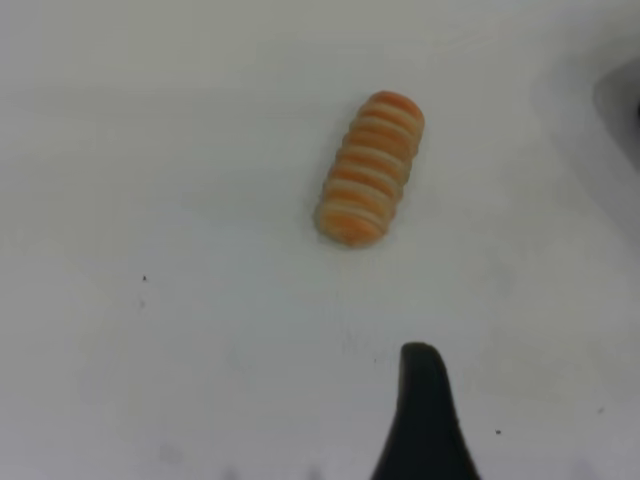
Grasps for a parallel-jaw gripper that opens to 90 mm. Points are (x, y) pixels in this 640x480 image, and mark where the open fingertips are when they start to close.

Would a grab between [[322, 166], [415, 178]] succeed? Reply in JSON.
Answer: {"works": true}

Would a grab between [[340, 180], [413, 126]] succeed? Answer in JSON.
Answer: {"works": false, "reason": "too_narrow"}

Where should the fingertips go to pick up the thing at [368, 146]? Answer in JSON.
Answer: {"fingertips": [[323, 156], [416, 188]]}

